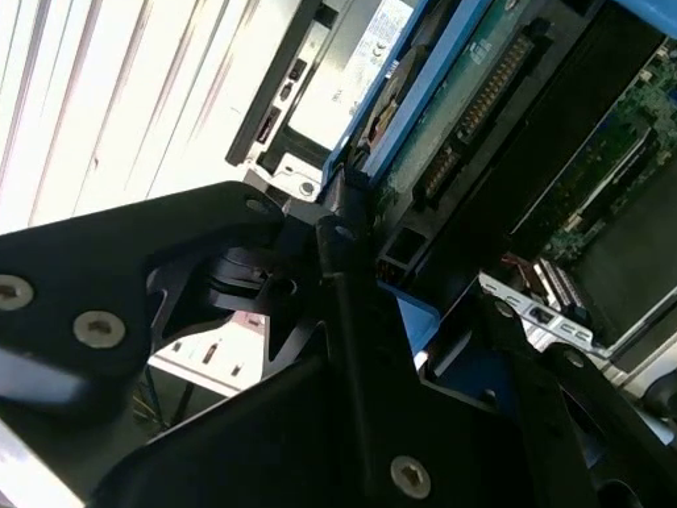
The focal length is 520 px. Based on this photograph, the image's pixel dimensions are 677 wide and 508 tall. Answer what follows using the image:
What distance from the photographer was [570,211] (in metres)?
0.45

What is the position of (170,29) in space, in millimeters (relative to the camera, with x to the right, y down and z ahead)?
(-150, -202, 471)

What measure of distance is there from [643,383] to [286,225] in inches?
27.43

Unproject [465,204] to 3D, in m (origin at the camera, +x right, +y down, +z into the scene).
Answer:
(0.030, -0.012, 0.122)

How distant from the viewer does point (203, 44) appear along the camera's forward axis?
47.6 centimetres

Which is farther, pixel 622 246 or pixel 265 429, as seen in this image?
pixel 622 246

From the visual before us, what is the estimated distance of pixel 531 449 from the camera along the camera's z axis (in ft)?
0.27

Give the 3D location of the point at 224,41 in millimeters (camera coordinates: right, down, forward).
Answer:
(-102, -192, 473)

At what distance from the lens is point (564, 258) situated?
0.54m

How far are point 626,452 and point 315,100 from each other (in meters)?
0.28

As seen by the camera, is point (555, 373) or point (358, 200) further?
point (358, 200)

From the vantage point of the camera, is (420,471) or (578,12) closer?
(420,471)

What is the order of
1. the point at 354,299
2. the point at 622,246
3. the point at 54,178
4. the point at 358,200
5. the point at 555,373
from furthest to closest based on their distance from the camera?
the point at 54,178
the point at 622,246
the point at 358,200
the point at 555,373
the point at 354,299

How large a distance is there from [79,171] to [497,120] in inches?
20.96

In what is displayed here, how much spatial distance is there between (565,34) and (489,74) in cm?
1.7

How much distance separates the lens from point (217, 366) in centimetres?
67.9

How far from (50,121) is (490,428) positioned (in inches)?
21.91

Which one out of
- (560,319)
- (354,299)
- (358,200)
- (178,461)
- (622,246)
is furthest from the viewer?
(622,246)

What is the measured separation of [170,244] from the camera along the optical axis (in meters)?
0.09

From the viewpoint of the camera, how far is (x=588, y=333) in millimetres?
400

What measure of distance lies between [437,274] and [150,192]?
0.49 m

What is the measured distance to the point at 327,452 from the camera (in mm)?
74

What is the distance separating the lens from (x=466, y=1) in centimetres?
13.7
